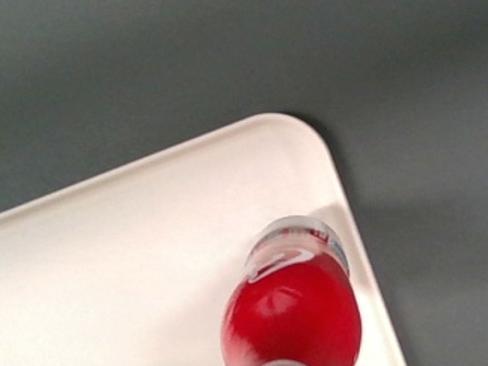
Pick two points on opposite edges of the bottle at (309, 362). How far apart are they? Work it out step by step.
True span ≈ 4.1 cm
Endpoints: (225, 362), (356, 362)
Span in the image = 356 - 225 = 131 px
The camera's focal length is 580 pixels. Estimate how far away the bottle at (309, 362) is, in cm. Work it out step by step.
Distance from the camera = focal length * true span / span in the image = 580 * 4.1 / 131 = 18.2 cm
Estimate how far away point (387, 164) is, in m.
0.329
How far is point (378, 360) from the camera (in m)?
0.341
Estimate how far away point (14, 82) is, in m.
0.334
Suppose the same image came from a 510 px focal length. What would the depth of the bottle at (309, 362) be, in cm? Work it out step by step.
Distance from the camera = focal length * true span / span in the image = 510 * 4.1 / 131 = 16.0 cm
